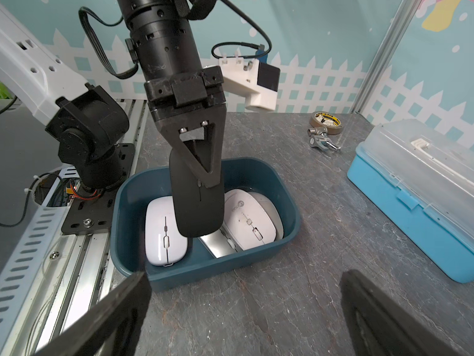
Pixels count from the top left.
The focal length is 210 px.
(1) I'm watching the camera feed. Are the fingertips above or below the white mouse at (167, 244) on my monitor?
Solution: In the image, the fingertips are below the white mouse at (167, 244).
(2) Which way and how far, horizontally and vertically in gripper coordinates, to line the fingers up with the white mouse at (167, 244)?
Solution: Shift 10.9 cm to the left and 11.9 cm down.
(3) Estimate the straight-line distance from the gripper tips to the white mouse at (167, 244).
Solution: 21.8 cm.
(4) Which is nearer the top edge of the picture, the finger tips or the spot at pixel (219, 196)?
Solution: The spot at pixel (219, 196) is closer to the top edge than the finger tips.
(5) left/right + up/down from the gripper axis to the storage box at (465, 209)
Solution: In the gripper's frame, pointing the fingers straight at the storage box at (465, 209) calls for a shift of 32.0 cm to the right and 9.1 cm down.
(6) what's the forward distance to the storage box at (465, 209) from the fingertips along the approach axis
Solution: Estimated 18.4 cm.
